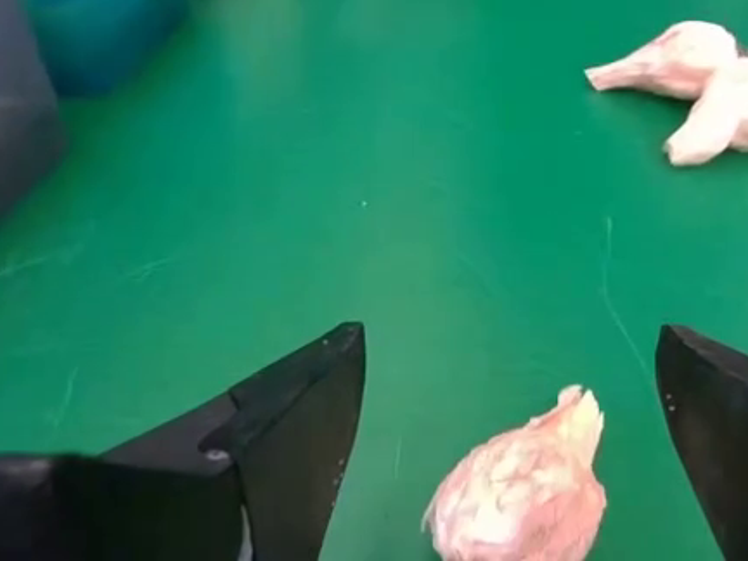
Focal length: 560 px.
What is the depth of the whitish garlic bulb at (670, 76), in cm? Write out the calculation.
Physical size: about 3.2 cm
Edges: (653, 42), (681, 97)
Apparent size = sqrt((681 - 653)^2 + (97 - 42)^2) = 62 px
Distance from the camera = focal length * physical size / apparent size = 560 * 3.2 / 62 = 28.9 cm
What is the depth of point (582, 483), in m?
0.13
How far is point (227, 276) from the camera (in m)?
0.21
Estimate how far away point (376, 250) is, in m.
0.22
